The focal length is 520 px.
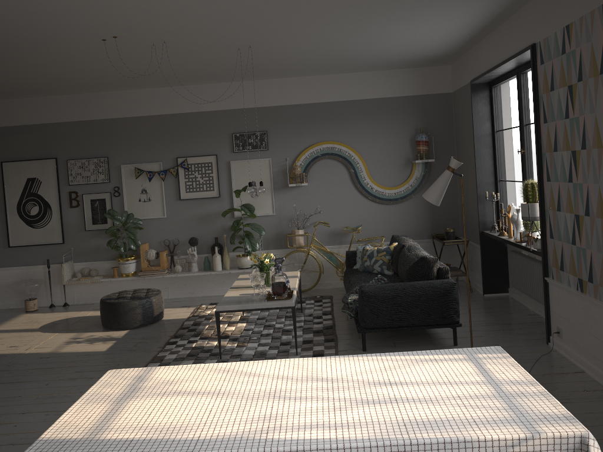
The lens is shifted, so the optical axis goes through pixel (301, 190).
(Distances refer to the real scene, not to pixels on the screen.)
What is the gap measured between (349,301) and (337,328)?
0.67 meters

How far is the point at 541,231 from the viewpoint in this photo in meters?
4.54

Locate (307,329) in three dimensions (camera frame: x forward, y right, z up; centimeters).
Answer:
(548, 7, -146)

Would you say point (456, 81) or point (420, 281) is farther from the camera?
point (456, 81)

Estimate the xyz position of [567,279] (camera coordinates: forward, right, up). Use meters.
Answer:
(4.19, 2.14, -0.72)

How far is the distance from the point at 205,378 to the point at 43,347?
4.07m

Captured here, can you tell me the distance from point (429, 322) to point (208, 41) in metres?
3.36

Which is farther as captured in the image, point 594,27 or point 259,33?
point 259,33

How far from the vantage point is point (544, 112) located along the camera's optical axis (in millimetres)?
4403

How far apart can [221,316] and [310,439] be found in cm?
462

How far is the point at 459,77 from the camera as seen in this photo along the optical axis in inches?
271

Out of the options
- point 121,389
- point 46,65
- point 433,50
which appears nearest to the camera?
point 121,389

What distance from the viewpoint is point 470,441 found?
1650mm

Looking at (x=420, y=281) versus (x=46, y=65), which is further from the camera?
(x=46, y=65)

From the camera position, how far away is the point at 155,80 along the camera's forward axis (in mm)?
6841

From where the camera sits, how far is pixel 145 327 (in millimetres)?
6037

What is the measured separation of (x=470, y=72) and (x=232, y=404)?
5421mm

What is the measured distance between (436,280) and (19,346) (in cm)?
447

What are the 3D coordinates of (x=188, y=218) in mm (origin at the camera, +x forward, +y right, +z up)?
(7425, -1615, -402)

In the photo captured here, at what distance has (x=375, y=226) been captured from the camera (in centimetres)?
735

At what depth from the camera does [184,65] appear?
606 centimetres

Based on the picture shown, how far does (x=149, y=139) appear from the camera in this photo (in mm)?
7402

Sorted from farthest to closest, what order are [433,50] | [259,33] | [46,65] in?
[433,50], [46,65], [259,33]
